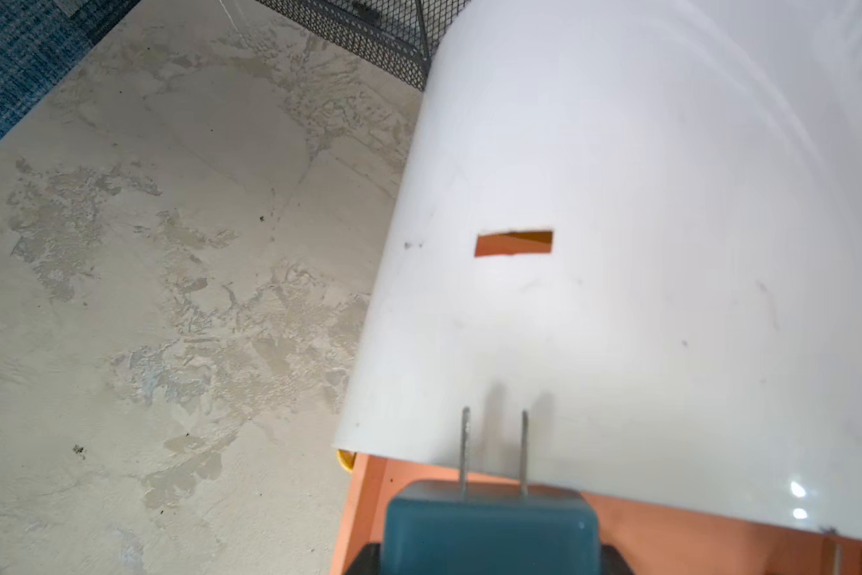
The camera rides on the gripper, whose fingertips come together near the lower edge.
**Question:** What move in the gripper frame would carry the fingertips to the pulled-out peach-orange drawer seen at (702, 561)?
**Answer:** Right: 0.076 m, down: 0.055 m, forward: 0.045 m

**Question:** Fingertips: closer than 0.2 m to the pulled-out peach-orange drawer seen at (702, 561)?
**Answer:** Yes

